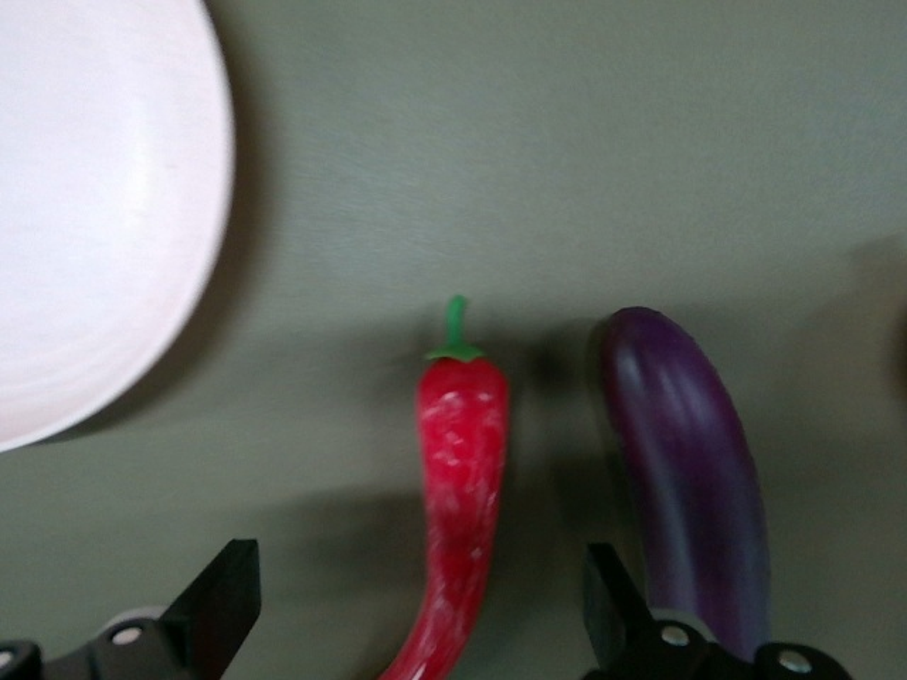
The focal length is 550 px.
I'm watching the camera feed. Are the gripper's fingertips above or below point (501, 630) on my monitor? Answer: above
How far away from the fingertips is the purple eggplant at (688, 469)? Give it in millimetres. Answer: approx. 86 millimetres
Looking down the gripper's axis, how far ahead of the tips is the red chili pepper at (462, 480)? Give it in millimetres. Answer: approx. 14 millimetres
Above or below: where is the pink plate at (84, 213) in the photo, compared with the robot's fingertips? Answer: above
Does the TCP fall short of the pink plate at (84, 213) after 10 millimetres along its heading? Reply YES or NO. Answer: YES
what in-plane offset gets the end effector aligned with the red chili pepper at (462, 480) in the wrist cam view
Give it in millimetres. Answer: 12 millimetres right, 18 millimetres up
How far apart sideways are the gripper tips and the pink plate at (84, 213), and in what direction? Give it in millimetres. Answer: 113 millimetres left
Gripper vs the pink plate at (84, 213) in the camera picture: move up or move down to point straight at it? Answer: up
